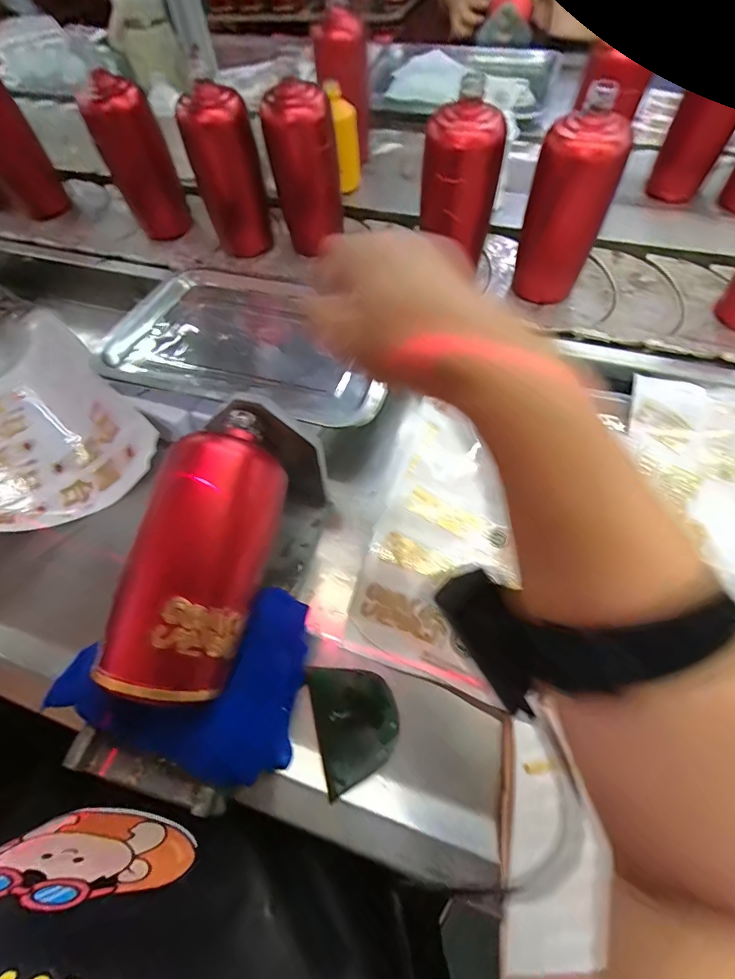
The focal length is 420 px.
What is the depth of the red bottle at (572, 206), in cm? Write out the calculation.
Edge pixels: (609, 81), (532, 304)
Real span: about 25.1 cm
Span in pixels = sqrt((609 - 532)^2 + (304 - 81)^2) = 236 px
Distance from the camera = focal length * real span / span in pixels = 420 * 25.1 / 236 = 44.7 cm
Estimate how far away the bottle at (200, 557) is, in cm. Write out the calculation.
Edge pixels: (248, 412), (145, 702)
Real span: about 20.3 cm
Span in pixels = sqrt((248 - 145)^2 + (702 - 412)^2) = 308 px
Distance from the camera = focal length * real span / span in pixels = 420 * 20.3 / 308 = 27.7 cm
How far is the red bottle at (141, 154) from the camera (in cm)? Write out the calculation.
Edge pixels: (96, 69), (177, 239)
Real span: about 25.0 cm
Span in pixels = sqrt((177 - 96)^2 + (239 - 69)^2) = 188 px
Distance from the camera = focal length * real span / span in pixels = 420 * 25.0 / 188 = 55.9 cm
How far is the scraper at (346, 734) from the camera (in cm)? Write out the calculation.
Edge pixels: (312, 667), (338, 799)
Real span: about 9.8 cm
Span in pixels = sqrt((338 - 312)^2 + (799 - 667)^2) = 135 px
Distance from the camera = focal length * real span / span in pixels = 420 * 9.8 / 135 = 30.5 cm
